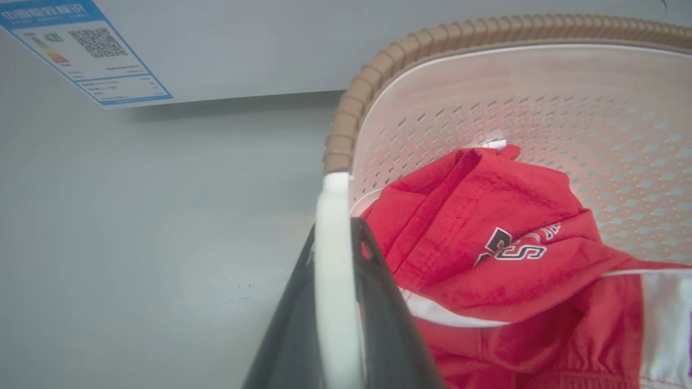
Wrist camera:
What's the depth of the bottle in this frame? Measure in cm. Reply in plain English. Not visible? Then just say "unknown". unknown
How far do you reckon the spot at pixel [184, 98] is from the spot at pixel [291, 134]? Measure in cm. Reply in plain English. About 11.0 cm.
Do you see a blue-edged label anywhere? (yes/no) Yes
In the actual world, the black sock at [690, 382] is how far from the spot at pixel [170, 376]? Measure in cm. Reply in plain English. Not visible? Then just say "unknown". unknown
